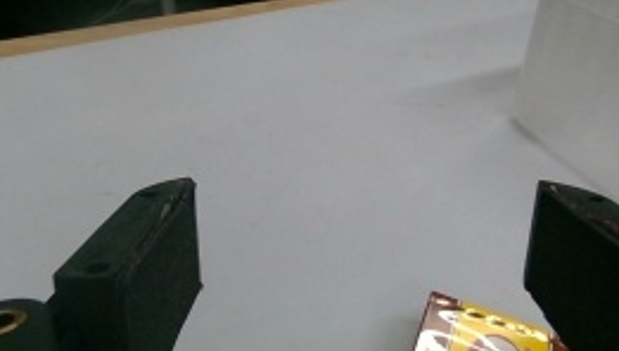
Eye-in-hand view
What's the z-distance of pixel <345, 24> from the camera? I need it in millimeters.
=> 444 mm
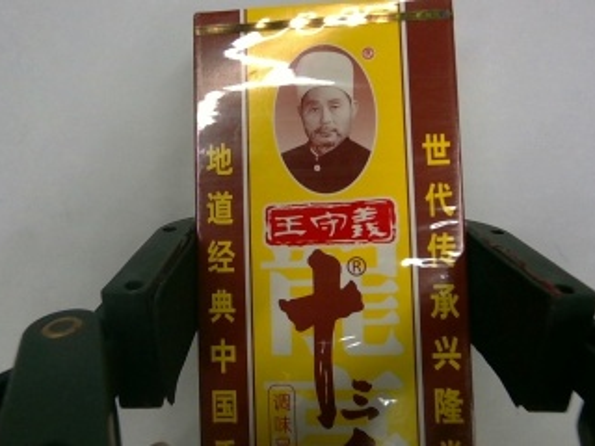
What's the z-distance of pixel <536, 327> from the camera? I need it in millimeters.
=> 66 mm
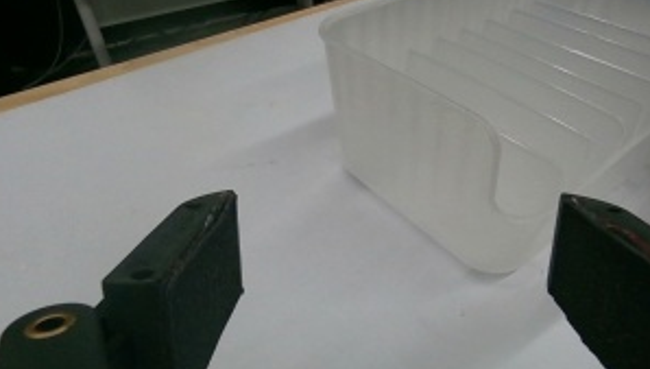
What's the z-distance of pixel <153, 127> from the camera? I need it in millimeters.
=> 346 mm
